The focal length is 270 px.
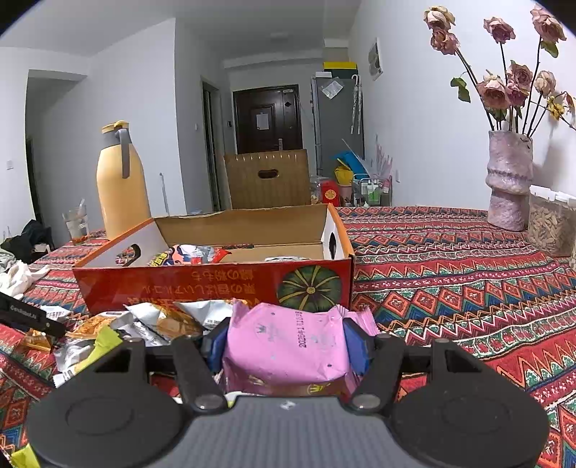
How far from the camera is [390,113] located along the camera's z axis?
1.723 meters

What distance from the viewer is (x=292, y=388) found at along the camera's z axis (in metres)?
0.105

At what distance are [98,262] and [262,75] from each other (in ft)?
16.005

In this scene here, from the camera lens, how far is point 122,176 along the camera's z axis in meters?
0.546

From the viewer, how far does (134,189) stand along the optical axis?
1.932 feet

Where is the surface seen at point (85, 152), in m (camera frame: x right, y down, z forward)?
(-2.563, -1.351, 2.439)

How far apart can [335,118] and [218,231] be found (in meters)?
2.824

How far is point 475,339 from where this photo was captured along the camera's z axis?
20.3 cm

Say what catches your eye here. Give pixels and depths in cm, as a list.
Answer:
- pink packet (288, 345): 11.5 cm
- box (215, 284): 23.9 cm

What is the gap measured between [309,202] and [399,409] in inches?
48.94

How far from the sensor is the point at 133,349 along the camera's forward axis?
3.03 inches

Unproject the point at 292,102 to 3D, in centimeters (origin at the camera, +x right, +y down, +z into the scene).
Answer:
(5.7, -280.3, 420.0)

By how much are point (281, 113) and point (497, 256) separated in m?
4.748

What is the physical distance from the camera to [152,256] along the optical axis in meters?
0.425

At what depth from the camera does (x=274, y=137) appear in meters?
4.488

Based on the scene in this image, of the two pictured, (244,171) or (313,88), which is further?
(313,88)

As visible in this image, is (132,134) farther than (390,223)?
Yes

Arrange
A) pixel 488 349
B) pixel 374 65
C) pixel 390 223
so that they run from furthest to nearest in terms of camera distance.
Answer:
pixel 374 65
pixel 390 223
pixel 488 349
